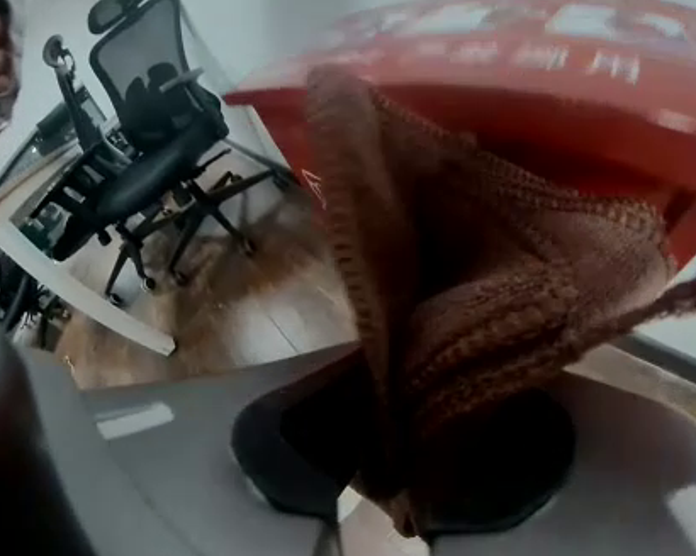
### Could you estimate how much farther the surface at (x=241, y=185) is from the camera than the surface at (x=297, y=331)? Give it in centimeters. Digits only.
30.3

### Checking: how far is the surface at (x=250, y=224) from my camera right now? Give it in centimeters. Digits only.
99.3

### how far away is the surface at (x=216, y=246) from the surface at (x=267, y=143)
Give it in centimeters. Digits only.
45.9

### Next: depth of the surface at (x=182, y=244) minus depth of the surface at (x=258, y=287). Give it in centimeters. Digits only.
12.8

### How distant is the surface at (x=250, y=224) from the surface at (x=182, y=244)? Give it in centimeters. Digits only.
27.3

### is the camera less than 200 centimetres away from the surface at (x=216, y=246)
yes

### how far away is the surface at (x=267, y=143) from the camera in this shot
Give it in centimeters. Digits only.
97.7

